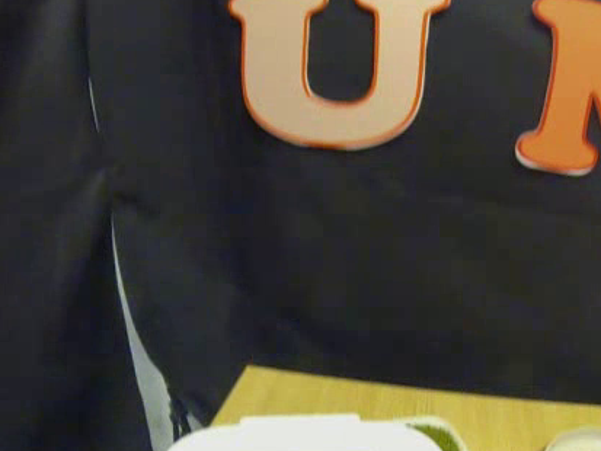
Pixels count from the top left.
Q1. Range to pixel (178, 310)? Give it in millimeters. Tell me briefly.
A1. Roughly 833 millimeters.

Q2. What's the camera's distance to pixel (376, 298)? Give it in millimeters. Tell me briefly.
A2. Around 672 millimeters.

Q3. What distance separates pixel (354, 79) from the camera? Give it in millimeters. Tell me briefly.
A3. 585 millimeters.

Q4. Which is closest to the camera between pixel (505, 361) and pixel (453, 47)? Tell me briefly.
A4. Pixel (453, 47), by the look of it.

